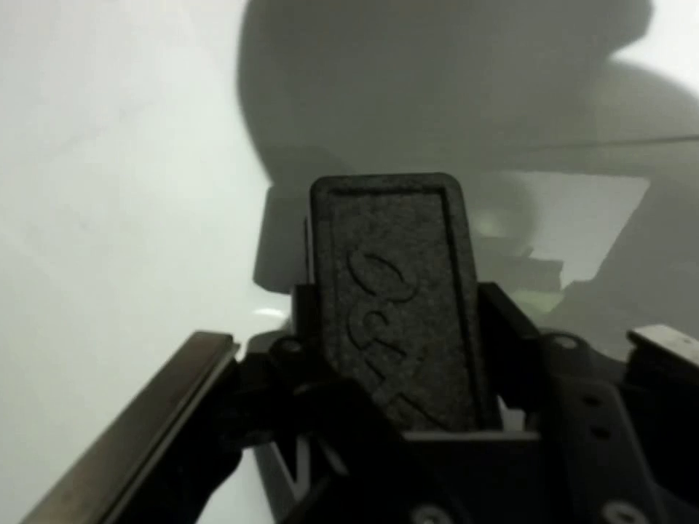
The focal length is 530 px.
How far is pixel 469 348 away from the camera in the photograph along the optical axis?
5.78 inches

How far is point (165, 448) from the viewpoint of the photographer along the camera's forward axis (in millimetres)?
88

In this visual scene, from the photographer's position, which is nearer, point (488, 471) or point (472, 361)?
point (488, 471)

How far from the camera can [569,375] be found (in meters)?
0.113

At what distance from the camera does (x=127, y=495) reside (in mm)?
78

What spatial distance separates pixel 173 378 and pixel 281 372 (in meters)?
0.022

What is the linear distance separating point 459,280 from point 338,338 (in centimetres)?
3.8

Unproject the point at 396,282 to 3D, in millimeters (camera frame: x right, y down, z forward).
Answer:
(13, 6, 153)

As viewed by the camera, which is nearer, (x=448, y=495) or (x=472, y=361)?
(x=448, y=495)

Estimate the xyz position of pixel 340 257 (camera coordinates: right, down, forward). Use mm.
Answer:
(-3, -1, 155)

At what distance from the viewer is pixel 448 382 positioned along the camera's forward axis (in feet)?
0.471

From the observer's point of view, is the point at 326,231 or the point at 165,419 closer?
the point at 165,419

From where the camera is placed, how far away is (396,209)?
0.164m

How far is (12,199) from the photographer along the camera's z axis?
268 mm

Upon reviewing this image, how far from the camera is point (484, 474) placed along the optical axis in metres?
0.090

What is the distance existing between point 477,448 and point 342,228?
0.080 metres

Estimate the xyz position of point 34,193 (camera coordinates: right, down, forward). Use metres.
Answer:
(-0.166, -0.036, 0.268)

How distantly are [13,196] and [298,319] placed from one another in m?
0.214

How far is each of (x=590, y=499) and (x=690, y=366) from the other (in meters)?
0.060

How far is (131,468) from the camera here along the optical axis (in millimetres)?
82

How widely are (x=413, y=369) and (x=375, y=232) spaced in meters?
0.041
